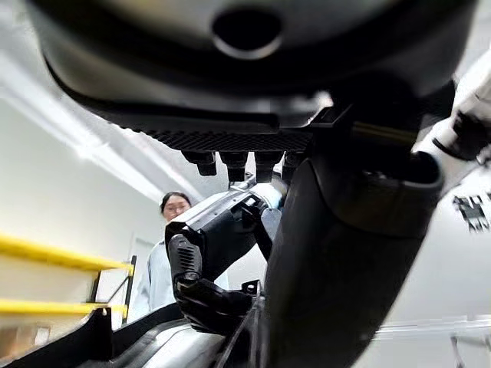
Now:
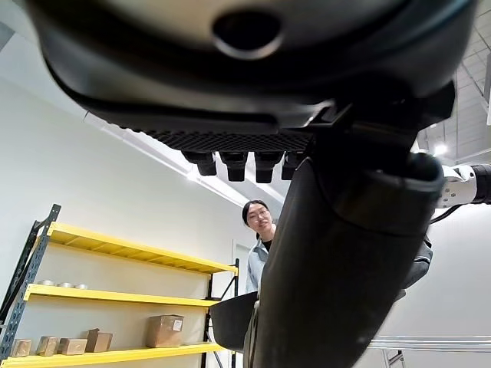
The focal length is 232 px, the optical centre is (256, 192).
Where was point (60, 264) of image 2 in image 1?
out of view
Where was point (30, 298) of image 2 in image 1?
out of view
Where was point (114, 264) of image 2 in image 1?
out of view
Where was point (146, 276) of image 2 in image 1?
[0, 273]
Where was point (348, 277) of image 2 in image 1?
on the gripper
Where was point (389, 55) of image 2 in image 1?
on the gripper
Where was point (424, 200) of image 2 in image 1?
on the gripper
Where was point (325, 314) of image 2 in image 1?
on the gripper
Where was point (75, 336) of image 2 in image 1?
out of view
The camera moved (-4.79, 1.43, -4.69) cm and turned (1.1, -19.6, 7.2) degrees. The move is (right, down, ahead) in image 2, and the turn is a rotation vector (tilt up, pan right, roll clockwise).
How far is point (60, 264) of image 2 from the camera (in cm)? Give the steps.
Match in image 1: out of view, so can't triangulate
Estimated depth ≈ 137.5 cm
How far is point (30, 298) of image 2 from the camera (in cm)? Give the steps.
Match in image 1: out of view, so can't triangulate
Estimated depth ≈ 123.7 cm
